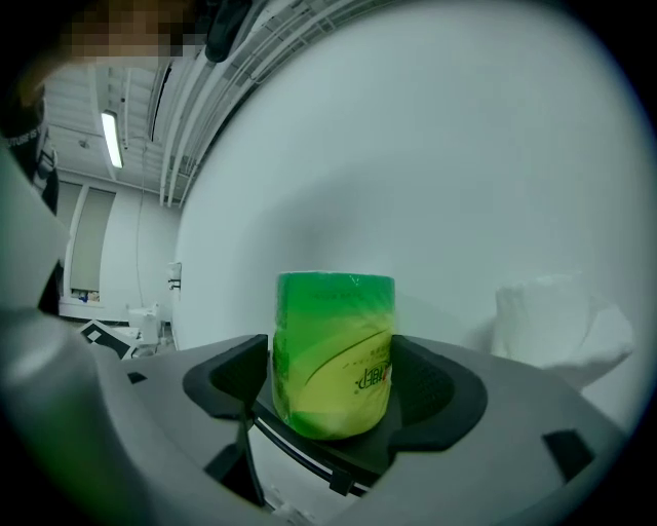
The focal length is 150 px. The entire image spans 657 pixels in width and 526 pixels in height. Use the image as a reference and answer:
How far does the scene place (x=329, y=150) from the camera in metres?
0.21

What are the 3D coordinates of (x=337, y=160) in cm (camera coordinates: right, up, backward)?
(1.7, 14.4, -20.1)

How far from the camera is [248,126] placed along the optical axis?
52.9cm

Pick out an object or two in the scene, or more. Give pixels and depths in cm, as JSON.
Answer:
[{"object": "green-wrapped roll", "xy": [335, 349], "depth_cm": 6.7}]

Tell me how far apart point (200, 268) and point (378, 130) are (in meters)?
0.79

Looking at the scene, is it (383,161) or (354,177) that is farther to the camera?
(354,177)

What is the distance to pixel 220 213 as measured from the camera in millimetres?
491

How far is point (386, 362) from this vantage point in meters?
0.08

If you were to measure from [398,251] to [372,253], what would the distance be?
0.03 m

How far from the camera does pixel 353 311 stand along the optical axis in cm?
7.5

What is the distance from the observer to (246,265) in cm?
30.7

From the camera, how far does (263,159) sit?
34.6cm

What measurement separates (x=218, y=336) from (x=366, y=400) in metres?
0.50

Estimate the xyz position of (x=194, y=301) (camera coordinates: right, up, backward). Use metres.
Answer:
(-0.680, -0.214, -0.651)

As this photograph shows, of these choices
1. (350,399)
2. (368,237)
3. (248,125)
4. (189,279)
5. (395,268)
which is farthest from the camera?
(189,279)

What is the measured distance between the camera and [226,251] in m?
0.40

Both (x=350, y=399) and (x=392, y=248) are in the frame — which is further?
(x=392, y=248)

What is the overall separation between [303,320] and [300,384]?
3.4cm
